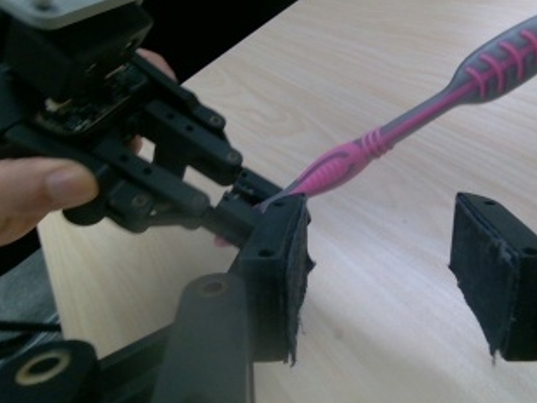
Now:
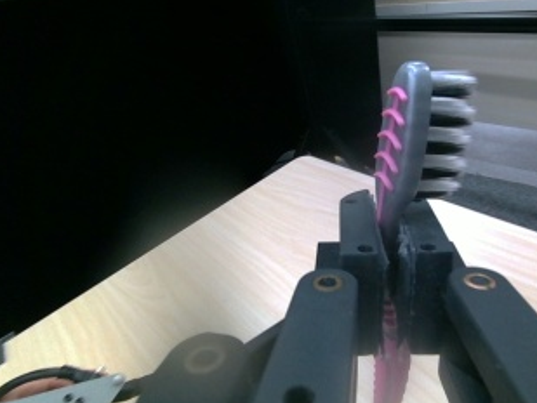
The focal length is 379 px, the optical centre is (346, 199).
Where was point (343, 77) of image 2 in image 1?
out of view
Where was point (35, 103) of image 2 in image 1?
out of view
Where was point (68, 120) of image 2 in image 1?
out of view
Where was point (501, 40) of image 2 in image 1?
out of view
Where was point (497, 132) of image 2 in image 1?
out of view
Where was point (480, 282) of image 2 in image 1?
on the gripper
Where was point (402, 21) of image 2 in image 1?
out of view
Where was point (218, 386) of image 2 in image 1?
on the gripper
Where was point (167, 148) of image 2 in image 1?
out of view
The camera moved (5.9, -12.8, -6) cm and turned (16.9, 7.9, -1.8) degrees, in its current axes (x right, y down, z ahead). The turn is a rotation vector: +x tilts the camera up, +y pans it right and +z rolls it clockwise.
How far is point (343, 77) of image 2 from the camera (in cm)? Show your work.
Match in image 1: out of view, so can't triangulate
Estimated depth ≈ 143.9 cm
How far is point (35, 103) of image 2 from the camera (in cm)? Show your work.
Match in image 1: out of view, so can't triangulate
Estimated depth ≈ 82.1 cm
